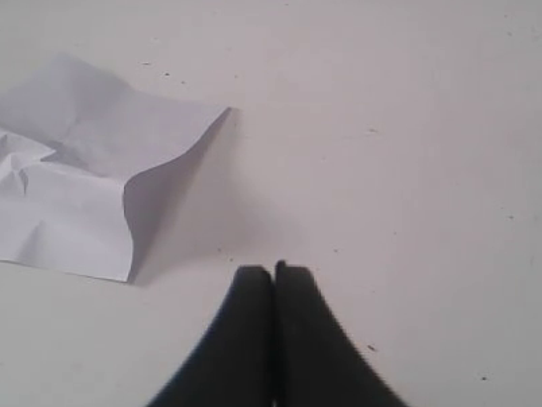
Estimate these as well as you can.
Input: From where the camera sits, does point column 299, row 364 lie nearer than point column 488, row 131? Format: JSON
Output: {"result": true}
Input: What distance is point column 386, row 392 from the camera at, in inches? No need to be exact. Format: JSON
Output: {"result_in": 3}
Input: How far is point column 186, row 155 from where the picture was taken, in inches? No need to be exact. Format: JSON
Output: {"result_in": 13}
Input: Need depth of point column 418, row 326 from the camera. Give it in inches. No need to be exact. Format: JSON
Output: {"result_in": 10}
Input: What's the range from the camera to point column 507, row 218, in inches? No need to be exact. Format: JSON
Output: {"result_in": 12}
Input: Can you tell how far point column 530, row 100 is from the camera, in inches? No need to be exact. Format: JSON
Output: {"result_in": 14}
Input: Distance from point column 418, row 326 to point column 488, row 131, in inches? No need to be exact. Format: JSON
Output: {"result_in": 5}
